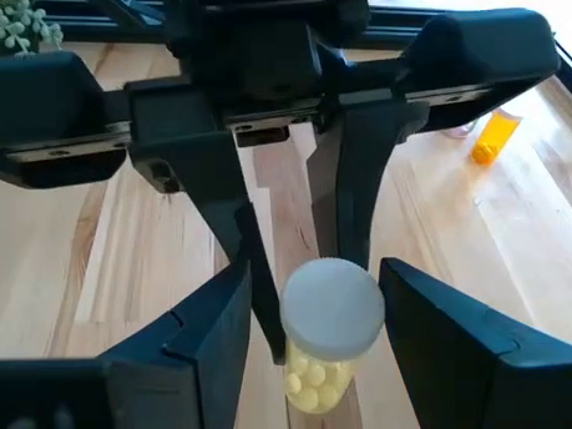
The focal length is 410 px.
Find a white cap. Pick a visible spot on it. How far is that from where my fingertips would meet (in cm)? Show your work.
Where the fingertips would meet: at (322, 273), depth: about 10.9 cm
White cap: at (332, 299), depth: about 10.0 cm
Ahead = object depth - fingertip depth = 10.0 - 10.9 = -0.9 cm
Right of the fingertips: about 0.1 cm
Down from the fingertips: about 0.5 cm
Total distance = sqrt(ahead^2 + right^2 + down^2) = sqrt((-0.9)^2 + 0.1^2 + 0.5^2) = 1.0 cm
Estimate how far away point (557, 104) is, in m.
0.452
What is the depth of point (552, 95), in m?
0.462
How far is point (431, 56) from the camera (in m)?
0.136
